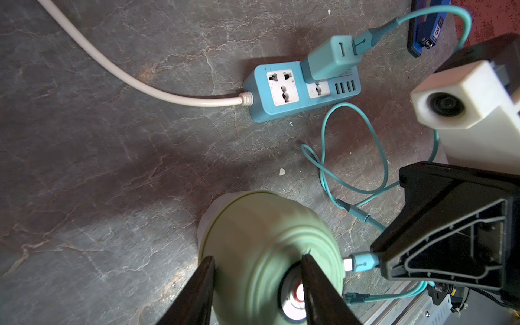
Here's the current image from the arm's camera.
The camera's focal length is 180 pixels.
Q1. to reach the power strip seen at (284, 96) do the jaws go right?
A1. yes

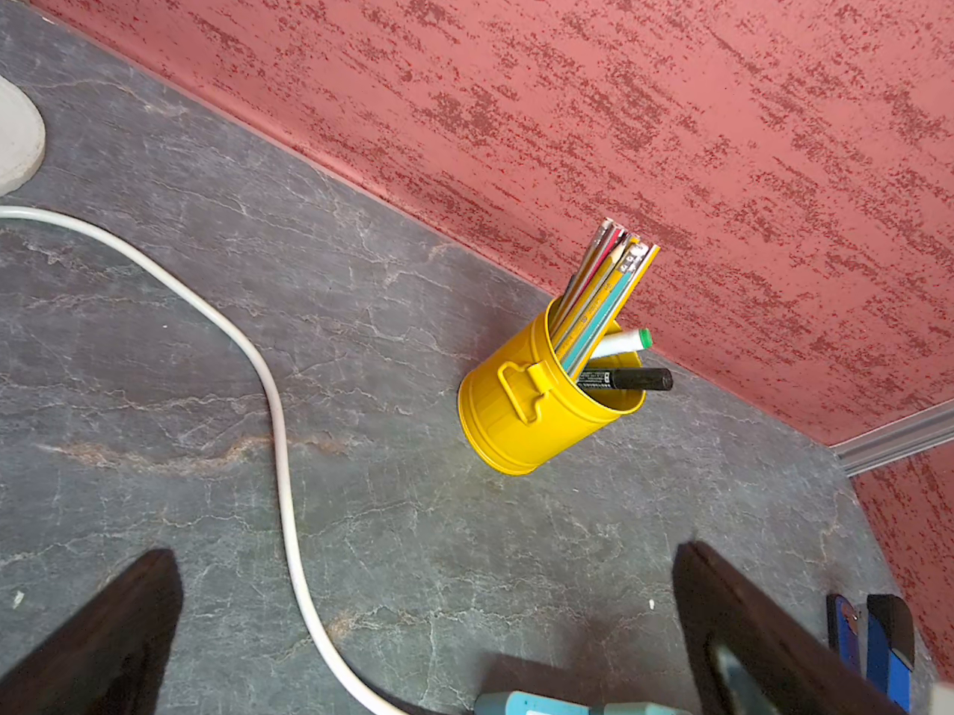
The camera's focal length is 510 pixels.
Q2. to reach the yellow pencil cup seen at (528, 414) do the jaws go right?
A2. yes

